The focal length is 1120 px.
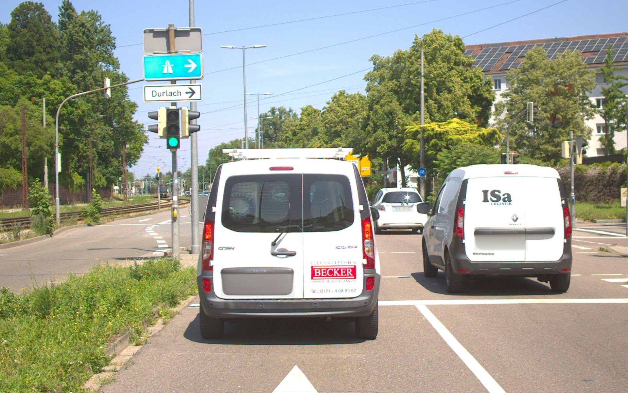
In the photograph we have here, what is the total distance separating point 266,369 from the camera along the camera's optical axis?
9344mm

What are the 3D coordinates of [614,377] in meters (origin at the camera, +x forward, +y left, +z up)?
(9.18, -2.48, -1.50)

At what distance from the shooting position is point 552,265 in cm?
1470

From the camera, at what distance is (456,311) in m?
13.4

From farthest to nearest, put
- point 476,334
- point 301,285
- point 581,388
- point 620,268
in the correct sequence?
point 620,268 → point 476,334 → point 301,285 → point 581,388

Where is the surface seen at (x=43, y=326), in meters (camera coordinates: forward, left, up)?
(9.42, 2.25, -1.12)

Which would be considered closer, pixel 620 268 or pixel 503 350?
pixel 503 350

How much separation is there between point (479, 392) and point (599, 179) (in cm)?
5085

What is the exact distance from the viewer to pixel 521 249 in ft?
48.4

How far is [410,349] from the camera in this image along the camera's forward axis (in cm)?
1040

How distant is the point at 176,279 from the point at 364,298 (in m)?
5.83

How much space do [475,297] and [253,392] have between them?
7.30 m

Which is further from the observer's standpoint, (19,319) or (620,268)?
(620,268)

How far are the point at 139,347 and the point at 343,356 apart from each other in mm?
2068

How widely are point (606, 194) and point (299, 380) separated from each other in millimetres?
50559

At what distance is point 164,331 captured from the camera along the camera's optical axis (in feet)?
38.8

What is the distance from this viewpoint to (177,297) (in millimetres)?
13996

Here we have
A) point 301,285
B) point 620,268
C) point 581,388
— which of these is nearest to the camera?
point 581,388

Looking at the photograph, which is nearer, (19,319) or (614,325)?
(19,319)

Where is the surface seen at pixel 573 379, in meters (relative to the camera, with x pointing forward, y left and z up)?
(9.16, -2.14, -1.52)

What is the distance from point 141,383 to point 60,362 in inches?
27.4

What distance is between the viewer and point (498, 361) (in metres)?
9.75

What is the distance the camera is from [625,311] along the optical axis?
1345cm
